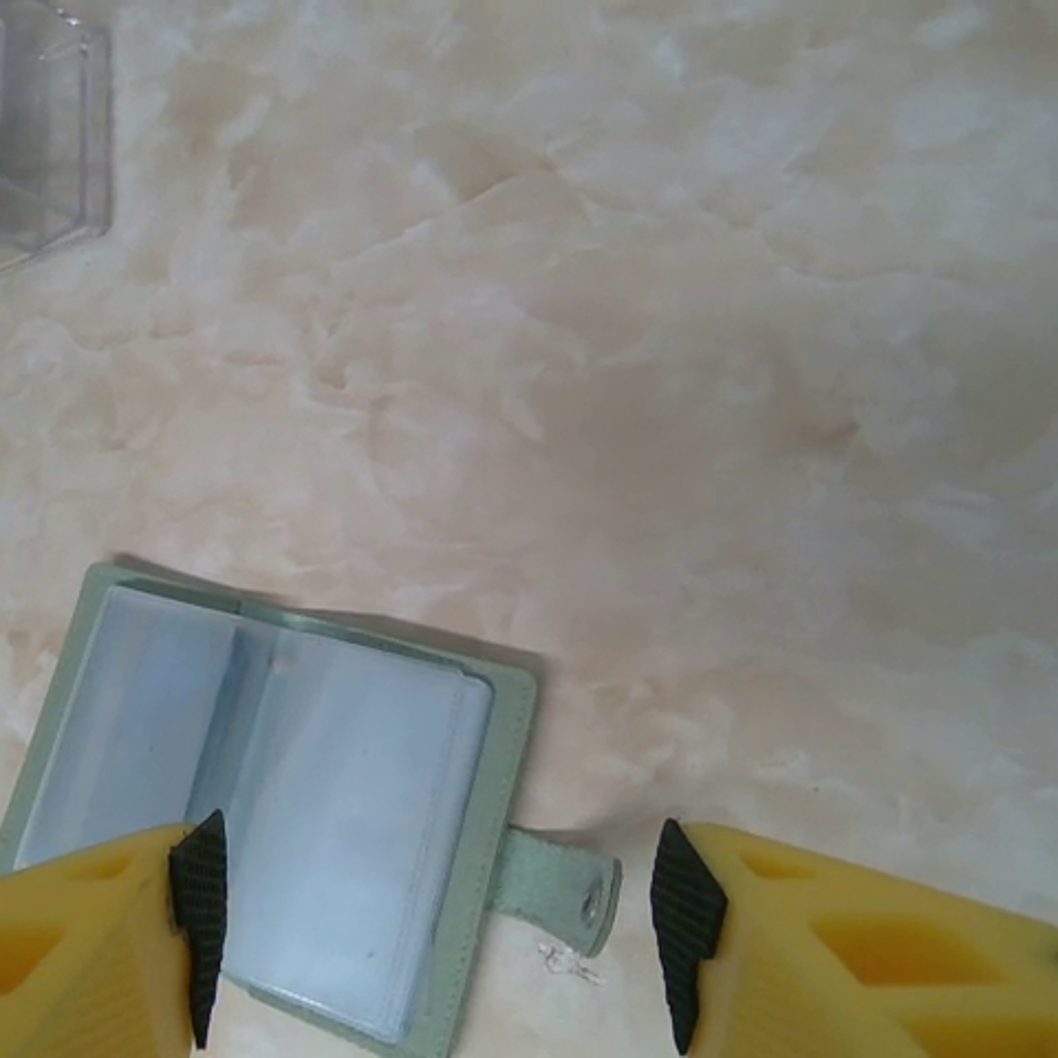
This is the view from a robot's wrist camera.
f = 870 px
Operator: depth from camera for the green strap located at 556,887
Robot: approximately 22.1 cm
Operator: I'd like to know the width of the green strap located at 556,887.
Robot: approximately 2.2 cm
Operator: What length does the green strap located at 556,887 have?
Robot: approximately 3.2 cm
